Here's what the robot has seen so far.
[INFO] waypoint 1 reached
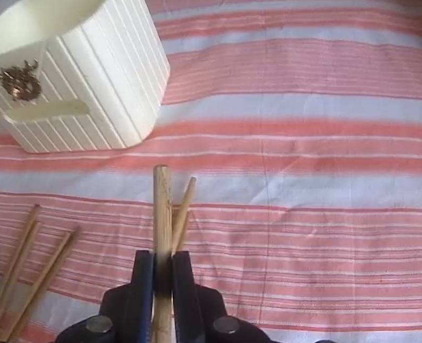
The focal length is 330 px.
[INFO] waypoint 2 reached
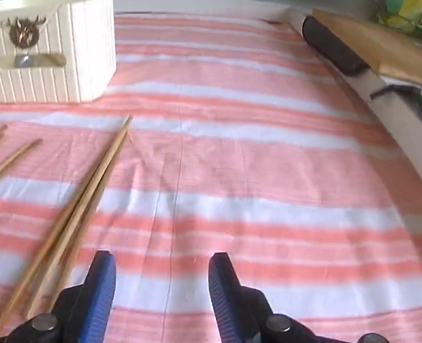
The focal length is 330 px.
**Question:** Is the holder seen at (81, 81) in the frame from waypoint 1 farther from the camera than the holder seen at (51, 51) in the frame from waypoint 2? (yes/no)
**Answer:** No.

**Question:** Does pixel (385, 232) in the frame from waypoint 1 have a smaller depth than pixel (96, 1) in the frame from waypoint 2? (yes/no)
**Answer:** Yes.

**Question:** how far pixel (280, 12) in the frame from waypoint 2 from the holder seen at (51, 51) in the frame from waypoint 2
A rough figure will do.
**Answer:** 60 cm.

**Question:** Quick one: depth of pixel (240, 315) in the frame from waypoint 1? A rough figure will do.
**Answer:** 19 cm.

